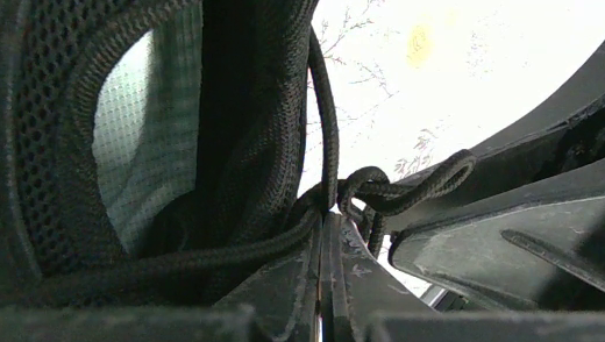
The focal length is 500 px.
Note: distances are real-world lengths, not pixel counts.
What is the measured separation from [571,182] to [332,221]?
0.072 meters

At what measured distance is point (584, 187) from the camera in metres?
0.137

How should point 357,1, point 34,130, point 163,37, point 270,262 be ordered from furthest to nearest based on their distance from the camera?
point 357,1
point 163,37
point 270,262
point 34,130

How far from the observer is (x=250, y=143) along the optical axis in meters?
0.121

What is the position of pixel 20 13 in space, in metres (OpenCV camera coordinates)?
(-0.037, -0.021, 0.068)

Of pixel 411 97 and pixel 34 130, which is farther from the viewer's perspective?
pixel 411 97

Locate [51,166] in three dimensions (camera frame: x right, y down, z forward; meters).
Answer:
(-0.037, -0.001, 0.077)

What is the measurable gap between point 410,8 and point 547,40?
1.019 ft

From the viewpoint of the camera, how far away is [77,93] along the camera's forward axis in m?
0.072

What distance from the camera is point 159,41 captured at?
12.9cm

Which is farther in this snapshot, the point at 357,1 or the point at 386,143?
the point at 386,143

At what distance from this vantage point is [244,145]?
0.123 m

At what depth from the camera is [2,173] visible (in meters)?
0.076

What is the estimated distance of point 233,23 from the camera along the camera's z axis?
0.381 ft

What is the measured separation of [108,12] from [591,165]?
0.136m

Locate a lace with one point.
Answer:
(130, 278)

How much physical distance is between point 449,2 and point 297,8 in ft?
0.925

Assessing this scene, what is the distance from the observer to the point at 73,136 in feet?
0.247
